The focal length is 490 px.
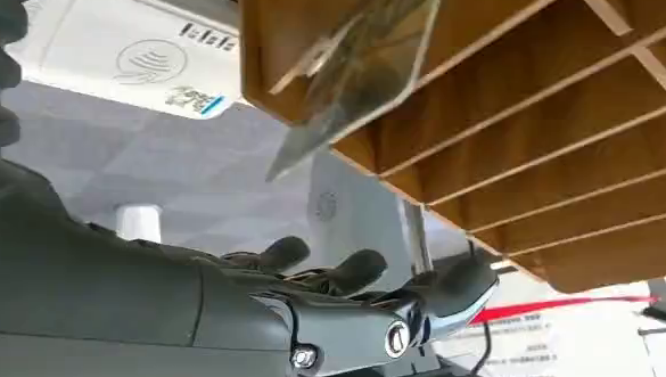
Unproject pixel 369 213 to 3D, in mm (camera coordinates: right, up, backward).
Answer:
(103, -68, -1386)

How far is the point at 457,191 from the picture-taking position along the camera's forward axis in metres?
0.19

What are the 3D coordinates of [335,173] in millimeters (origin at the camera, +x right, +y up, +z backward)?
(7, 44, -1417)

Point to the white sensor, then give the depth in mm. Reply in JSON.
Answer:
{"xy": [128, 56], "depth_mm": 209}

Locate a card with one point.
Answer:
(379, 40)

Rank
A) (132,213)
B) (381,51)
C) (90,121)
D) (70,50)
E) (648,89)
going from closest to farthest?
(381,51)
(648,89)
(70,50)
(90,121)
(132,213)

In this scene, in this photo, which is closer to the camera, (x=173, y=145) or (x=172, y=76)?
(x=172, y=76)

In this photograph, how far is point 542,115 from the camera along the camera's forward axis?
6.50 inches

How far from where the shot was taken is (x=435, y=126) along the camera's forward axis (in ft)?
0.57

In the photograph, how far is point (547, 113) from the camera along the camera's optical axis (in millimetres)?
163

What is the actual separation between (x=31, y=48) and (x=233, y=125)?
174.9cm

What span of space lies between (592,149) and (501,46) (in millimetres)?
55

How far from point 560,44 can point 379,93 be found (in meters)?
0.08

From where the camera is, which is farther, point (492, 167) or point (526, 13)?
point (492, 167)

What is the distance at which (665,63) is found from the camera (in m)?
0.13

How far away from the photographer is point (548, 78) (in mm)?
140

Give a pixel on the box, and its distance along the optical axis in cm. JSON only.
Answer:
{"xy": [594, 87], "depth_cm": 15.1}

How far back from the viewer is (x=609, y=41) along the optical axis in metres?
0.13

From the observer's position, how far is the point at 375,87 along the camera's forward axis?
0.295 ft

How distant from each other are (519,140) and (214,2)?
0.419 feet
